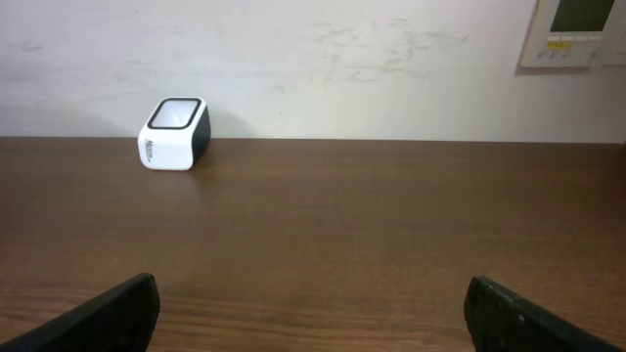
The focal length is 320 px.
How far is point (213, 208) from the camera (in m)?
0.427
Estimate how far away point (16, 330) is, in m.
0.270
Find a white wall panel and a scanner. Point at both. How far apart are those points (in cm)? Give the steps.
White wall panel: at (574, 31), depth: about 51.9 cm
Scanner: at (175, 132), depth: about 50.3 cm
Gap in the image plane: about 67.2 cm
Depth gap = 51.9 - 50.3 = 1.6 cm
Total distance = sqrt(gap in the image plane^2 + depth gap^2) = sqrt(67.2^2 + 1.6^2) = 67.2 cm
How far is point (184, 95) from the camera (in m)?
0.608
